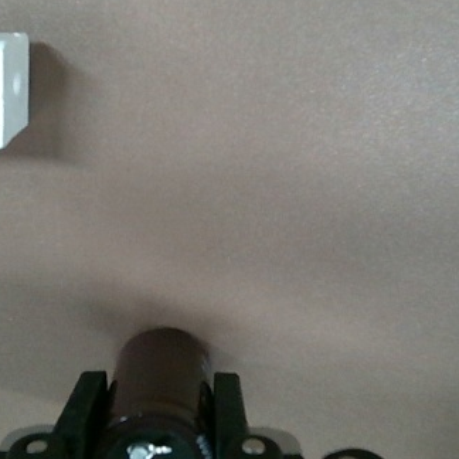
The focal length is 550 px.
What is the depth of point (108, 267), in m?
0.16
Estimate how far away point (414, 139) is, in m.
0.15
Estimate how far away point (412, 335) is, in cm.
16.5
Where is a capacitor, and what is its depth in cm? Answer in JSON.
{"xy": [152, 452], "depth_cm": 12.3}
